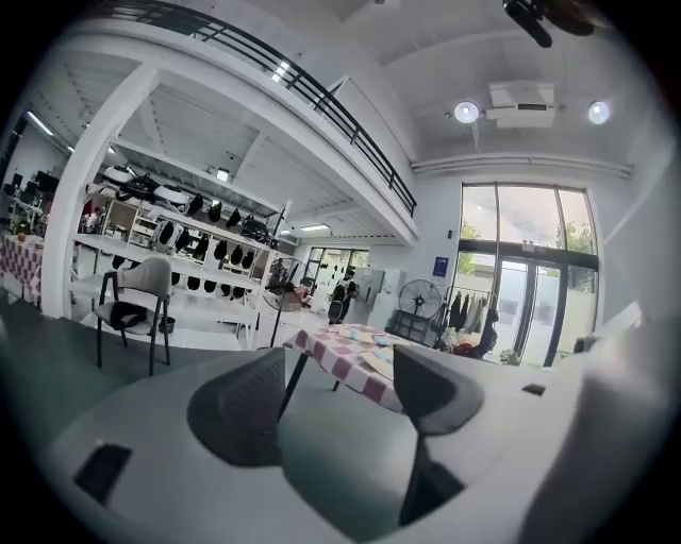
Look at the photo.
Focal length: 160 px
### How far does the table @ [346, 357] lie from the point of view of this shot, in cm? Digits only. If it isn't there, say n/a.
56

